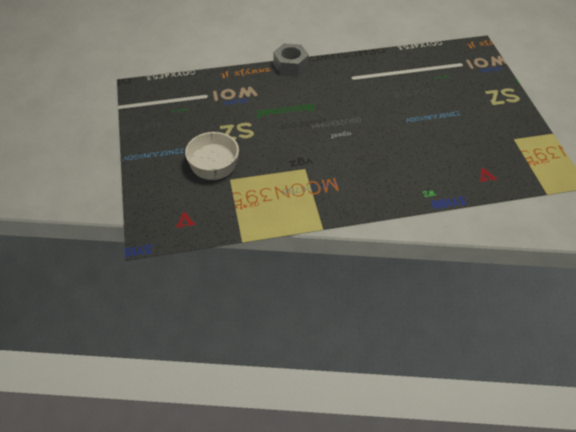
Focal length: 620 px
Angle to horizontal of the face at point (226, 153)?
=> 1 degree
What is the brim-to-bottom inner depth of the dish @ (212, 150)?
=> 1.5 centimeters
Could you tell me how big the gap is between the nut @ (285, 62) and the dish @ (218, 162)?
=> 13.8 centimeters
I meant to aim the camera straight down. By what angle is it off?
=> 39 degrees
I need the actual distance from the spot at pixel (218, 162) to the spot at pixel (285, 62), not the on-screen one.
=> 16.9 centimeters
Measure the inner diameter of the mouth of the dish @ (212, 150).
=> 5.3 centimeters
